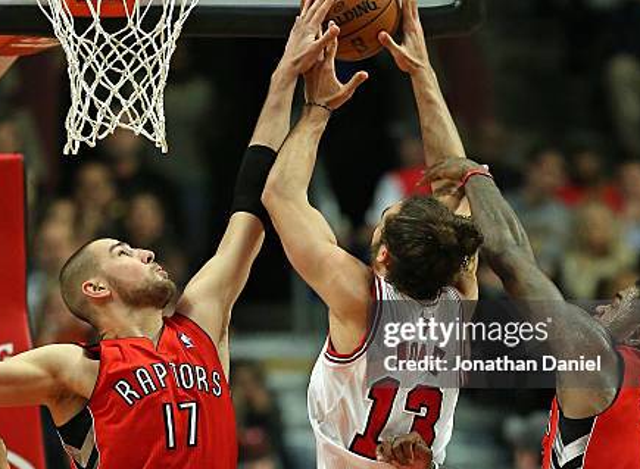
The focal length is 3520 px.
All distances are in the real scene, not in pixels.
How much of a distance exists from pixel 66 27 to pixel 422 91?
123 centimetres

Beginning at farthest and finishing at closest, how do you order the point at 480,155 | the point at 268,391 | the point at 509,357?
the point at 480,155 → the point at 268,391 → the point at 509,357

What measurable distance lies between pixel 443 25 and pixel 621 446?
6.07ft

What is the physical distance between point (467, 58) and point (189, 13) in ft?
47.0

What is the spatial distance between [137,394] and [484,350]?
7.29ft

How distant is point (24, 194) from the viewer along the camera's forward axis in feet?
45.6

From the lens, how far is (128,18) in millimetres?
11291

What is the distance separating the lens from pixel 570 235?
861 inches

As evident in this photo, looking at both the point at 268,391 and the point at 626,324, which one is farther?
the point at 268,391

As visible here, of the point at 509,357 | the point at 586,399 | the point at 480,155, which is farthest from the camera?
the point at 480,155

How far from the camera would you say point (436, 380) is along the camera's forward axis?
35.8 ft

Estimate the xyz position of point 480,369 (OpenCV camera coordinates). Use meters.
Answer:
(0.67, 0.56, 14.66)

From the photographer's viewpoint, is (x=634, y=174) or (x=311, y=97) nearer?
(x=311, y=97)

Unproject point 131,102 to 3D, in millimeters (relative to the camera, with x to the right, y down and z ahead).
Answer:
(-600, -422, 11198)

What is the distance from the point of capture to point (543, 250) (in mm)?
21374

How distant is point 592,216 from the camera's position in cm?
2120

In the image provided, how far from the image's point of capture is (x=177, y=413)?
1063cm

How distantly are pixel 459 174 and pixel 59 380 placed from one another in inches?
63.4

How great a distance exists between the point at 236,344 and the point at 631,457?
1118 centimetres

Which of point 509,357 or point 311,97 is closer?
point 311,97

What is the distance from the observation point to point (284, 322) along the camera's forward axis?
22.8 meters

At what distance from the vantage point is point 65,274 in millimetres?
11204

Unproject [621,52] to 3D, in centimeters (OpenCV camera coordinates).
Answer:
(222, -134, 2590)
